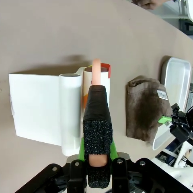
Give me the range from the camera to the white stand at (36, 108). A rough figure will do.

Estimated at 19 cm.

Tell me how far into the scene the point at (26, 32) sits, measured from the camera. A rough figure will do.

18 cm, roughly.

Compare the point at (165, 74) with the point at (103, 160): which one is closer to the camera?

The closer one is the point at (103, 160).

Which of the point at (159, 78) and the point at (33, 38) is at the greater distance from the camera?

That would be the point at (159, 78).

Is the point at (93, 23) farther from the camera than the point at (62, 122), or is it the other way around?

The point at (93, 23).

